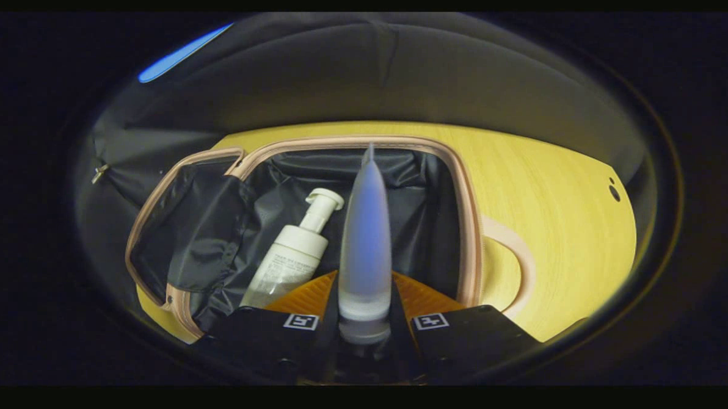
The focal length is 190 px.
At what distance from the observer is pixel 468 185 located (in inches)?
5.47

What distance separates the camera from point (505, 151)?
0.240m

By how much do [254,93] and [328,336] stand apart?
398 mm

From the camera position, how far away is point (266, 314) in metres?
0.062

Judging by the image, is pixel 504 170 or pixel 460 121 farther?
pixel 460 121

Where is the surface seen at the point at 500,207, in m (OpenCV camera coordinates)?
(0.175, 0.001, 0.185)

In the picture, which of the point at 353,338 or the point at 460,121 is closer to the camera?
the point at 353,338

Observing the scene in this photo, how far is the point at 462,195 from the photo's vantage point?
136 mm

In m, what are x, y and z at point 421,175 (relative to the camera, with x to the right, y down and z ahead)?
(0.064, -0.037, 0.199)

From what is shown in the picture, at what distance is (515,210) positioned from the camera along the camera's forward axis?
7.04 inches

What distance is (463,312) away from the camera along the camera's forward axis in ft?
0.209

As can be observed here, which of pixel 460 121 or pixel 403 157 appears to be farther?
pixel 460 121

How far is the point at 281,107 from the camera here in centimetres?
29.4

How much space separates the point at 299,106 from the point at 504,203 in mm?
393

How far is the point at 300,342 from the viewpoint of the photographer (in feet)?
0.147

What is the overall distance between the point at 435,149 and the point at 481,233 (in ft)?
0.384

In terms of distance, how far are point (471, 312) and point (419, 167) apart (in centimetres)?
17.3

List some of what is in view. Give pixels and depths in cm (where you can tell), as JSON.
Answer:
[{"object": "bare yellow table", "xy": [555, 199]}, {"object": "suitcase", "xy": [465, 223], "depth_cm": 12.2}, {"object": "frosted blue tube", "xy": [366, 242]}, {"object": "white pump bottle", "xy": [292, 254]}]
